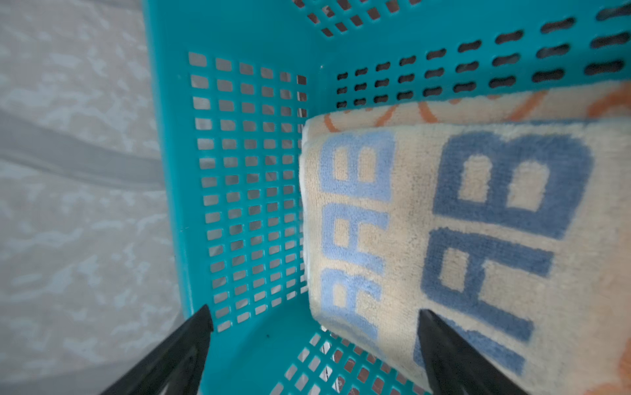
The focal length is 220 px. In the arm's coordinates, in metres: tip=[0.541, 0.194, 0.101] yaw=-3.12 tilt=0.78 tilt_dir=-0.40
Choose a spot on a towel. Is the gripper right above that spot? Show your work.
Towel: pixel (474, 223)
Going straight down, the gripper lands at: (365, 279)
Error right in the picture ≈ 0.048 m
Error up in the picture ≈ 0.041 m
Picture right, in the arm's axes = (cos(yaw), sin(yaw)) = (cos(-3.12), sin(-3.12)) = (-1.000, -0.022)
Picture up, in the arm's axes = (-sin(yaw), cos(yaw)) = (0.022, -1.000)
Move = error right · picture right + error up · picture up = 0.048 · (-1.000, -0.022) + 0.041 · (0.022, -1.000) = (-0.047, -0.042) m
New position = tip + move = (0.541, 0.194) + (-0.047, -0.042) = (0.494, 0.152) m
Distance to move = √((-0.047)² + (-0.042)²) = 0.063 m
Lined up (within 0.02 m)? 0.063 ≥ 0.02, so no
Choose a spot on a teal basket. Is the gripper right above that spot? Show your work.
Teal basket: pixel (257, 65)
Going straight down, the gripper lands at: (365, 279)
Error right in the picture ≈ -0.073 m
Error up in the picture ≈ 0.121 m
Picture right, in the arm's axes = (cos(yaw), sin(yaw)) = (cos(-3.12), sin(-3.12)) = (-1.000, -0.022)
Picture up, in the arm's axes = (-sin(yaw), cos(yaw)) = (0.022, -1.000)
Move = error right · picture right + error up · picture up = -0.073 · (-1.000, -0.022) + 0.121 · (0.022, -1.000) = (0.076, -0.119) m
New position = tip + move = (0.541, 0.194) + (0.076, -0.119) = (0.617, 0.075) m
Distance to move = √(0.076² + (-0.119)²) = 0.141 m
Lined up (within 0.02 m)? 0.141 ≥ 0.02, so no
